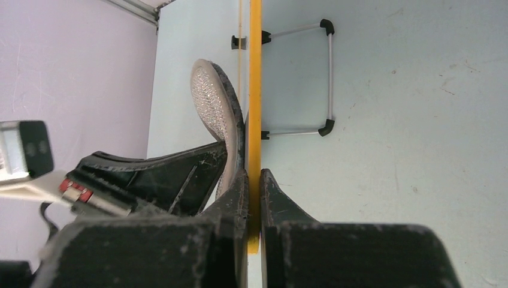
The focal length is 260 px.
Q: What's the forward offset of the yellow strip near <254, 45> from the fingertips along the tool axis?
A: 0.039 meters.
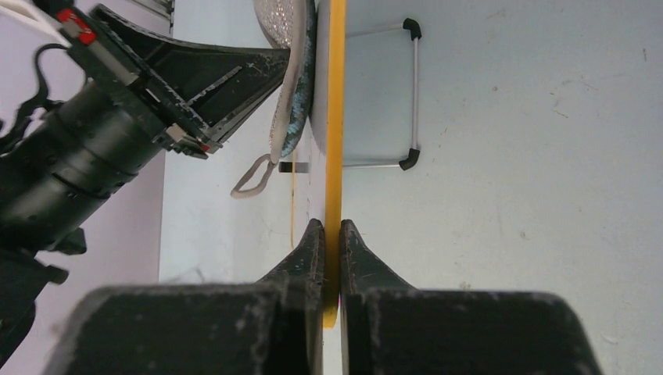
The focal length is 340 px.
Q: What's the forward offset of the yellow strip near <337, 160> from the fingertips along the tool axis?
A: 0.009 meters.
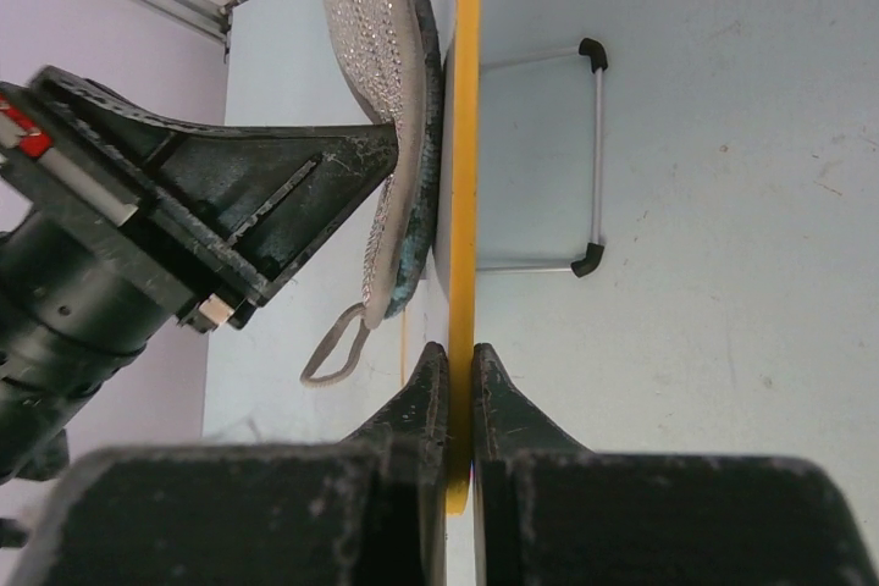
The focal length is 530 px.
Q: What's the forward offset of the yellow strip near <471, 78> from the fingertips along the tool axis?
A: 0.042 meters.
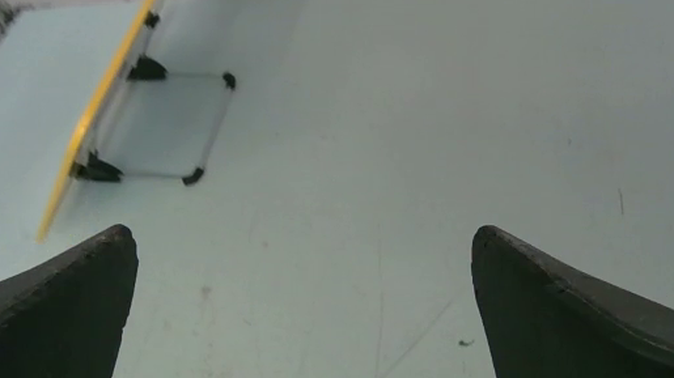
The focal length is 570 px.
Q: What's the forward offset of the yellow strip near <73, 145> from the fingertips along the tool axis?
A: 0.177 meters.
